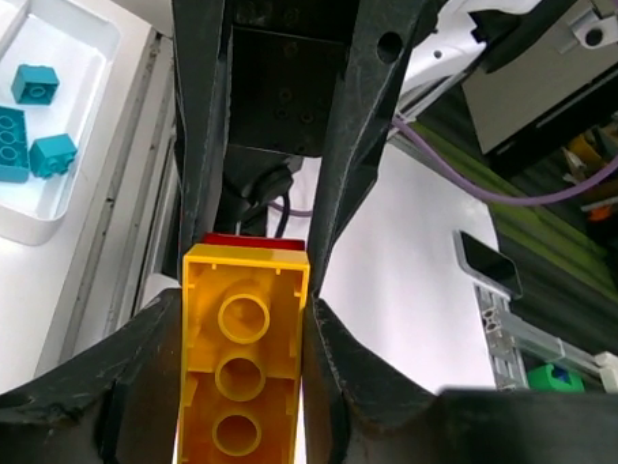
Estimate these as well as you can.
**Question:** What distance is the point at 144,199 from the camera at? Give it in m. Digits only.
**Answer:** 0.538

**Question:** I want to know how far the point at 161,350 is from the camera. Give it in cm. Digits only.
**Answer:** 10.6

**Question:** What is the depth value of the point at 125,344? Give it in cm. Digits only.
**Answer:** 9.9

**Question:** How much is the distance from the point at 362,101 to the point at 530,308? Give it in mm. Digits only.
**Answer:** 3037

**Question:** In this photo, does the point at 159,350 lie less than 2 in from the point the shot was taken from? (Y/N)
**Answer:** N

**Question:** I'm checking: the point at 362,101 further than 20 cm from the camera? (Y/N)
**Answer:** N

